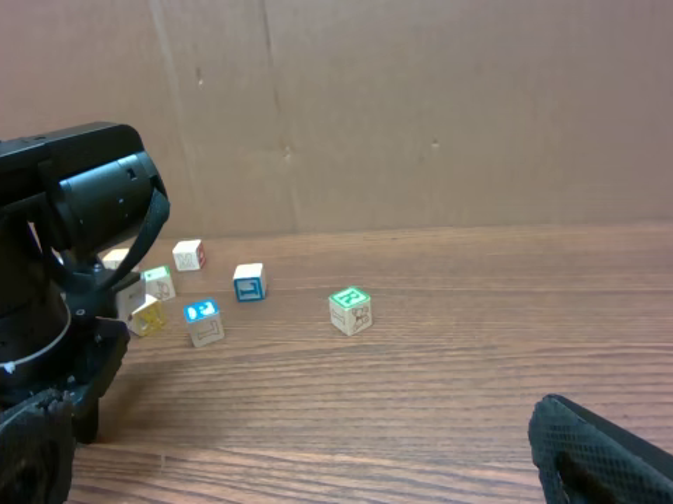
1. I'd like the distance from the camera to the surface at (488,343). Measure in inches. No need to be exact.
16
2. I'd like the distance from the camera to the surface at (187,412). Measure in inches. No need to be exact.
14
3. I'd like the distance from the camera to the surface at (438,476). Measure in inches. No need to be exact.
11
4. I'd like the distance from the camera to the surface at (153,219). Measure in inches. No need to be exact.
10
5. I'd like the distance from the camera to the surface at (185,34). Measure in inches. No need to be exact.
22
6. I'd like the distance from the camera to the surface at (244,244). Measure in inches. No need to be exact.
25
